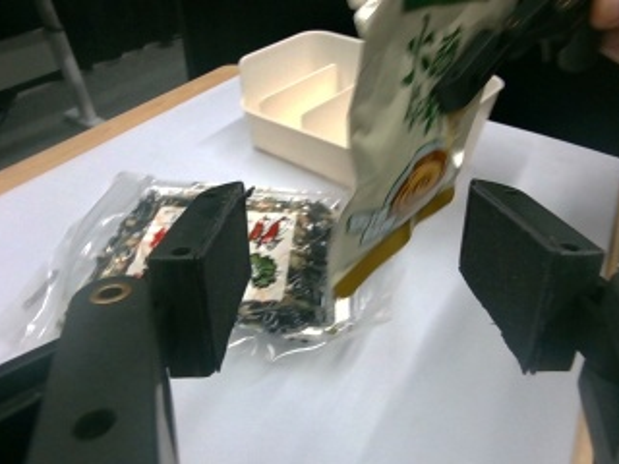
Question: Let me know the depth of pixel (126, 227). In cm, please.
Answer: roughly 35.2 cm

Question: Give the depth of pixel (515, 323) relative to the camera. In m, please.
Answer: roughly 0.085 m

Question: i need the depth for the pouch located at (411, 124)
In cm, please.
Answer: roughly 19.6 cm

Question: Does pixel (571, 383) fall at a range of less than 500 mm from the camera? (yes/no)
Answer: yes

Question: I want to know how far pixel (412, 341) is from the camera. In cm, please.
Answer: roughly 28.8 cm

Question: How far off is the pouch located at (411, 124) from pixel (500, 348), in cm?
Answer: roughly 17.8 cm

